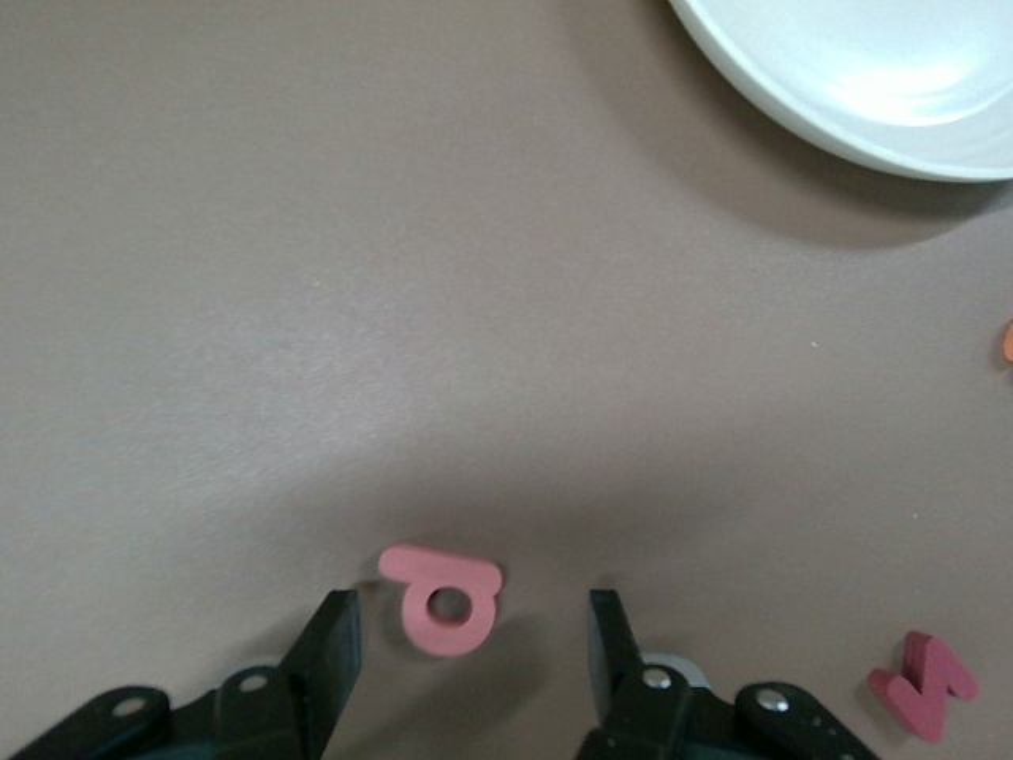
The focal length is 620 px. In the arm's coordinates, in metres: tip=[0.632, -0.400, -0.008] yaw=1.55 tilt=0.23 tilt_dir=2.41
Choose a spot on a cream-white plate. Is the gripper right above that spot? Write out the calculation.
Cream-white plate: pixel (898, 86)
Going straight down, the gripper lands at: (472, 618)
Gap right in the image ≈ 0.141 m
Gap up in the image ≈ 0.160 m
Image right, in the arm's axes = (cos(yaw), sin(yaw)) = (cos(1.55), sin(1.55)) = (0.021, 1.000)
Image up, in the arm's axes = (-sin(yaw), cos(yaw)) = (-1.000, 0.021)
Move = gap right × image right + gap up × image up = 0.141 × (0.021, 1.000) + 0.160 × (-1.000, 0.021) = (-0.157, 0.144) m
Goal = tip + move = (0.632, -0.400) + (-0.157, 0.144) = (0.475, -0.256) m
Distance to move = √((-0.157)² + 0.144²) = 0.213 m
Lined up (within 0.02 m)? 0.213 ≥ 0.02, so no
